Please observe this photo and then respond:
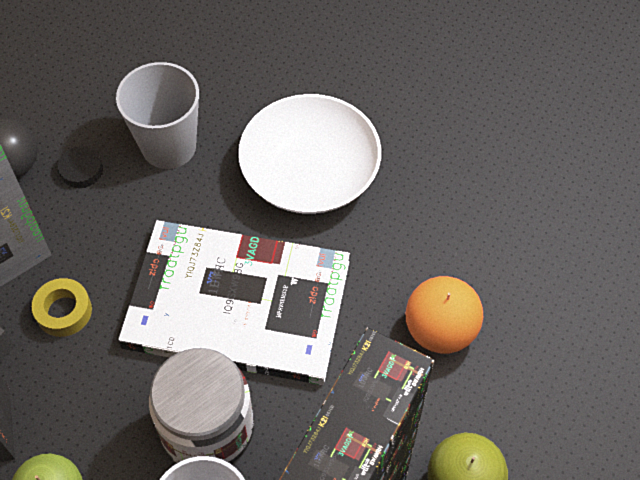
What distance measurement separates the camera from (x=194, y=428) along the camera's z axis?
0.875 metres

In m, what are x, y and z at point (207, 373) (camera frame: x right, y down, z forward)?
(-0.098, 0.116, 0.900)

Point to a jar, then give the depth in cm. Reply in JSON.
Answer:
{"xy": [201, 406], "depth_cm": 88.5}

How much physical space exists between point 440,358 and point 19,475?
0.403 m

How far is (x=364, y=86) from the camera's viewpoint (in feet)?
3.860

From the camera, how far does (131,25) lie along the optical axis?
1222 mm

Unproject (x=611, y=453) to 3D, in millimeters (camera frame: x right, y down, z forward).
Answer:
(270, 198, 962)

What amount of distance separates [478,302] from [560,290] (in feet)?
0.377

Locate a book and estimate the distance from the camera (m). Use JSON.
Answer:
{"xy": [237, 300], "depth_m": 1.021}

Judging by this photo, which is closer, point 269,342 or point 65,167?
point 269,342

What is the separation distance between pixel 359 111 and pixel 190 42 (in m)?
0.236

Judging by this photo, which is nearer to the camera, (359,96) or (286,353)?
(286,353)

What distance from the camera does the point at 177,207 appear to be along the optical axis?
43.18 inches

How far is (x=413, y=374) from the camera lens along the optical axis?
705 millimetres

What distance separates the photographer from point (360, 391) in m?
0.698

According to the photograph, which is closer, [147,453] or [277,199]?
[147,453]

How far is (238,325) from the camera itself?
3.306 feet

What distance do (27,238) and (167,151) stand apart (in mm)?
170

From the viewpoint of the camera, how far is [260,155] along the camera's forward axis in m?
1.112
